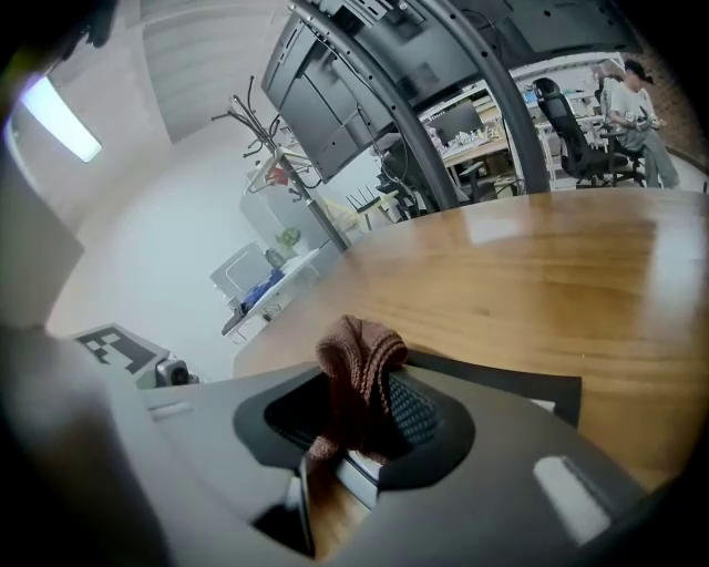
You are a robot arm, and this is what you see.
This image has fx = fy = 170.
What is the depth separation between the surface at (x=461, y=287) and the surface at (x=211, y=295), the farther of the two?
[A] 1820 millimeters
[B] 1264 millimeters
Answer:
[B]
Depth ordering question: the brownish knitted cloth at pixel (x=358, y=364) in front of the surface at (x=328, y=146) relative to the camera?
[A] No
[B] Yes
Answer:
[B]
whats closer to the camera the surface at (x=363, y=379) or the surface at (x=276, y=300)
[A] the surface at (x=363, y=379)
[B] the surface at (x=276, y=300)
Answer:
[A]
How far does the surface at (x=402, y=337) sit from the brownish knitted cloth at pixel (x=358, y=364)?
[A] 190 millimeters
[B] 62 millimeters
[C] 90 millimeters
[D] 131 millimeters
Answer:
[C]
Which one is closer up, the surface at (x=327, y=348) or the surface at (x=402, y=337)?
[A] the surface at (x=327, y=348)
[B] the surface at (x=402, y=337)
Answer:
[A]
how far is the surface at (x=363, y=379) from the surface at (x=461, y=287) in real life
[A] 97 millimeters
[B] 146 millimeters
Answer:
[B]
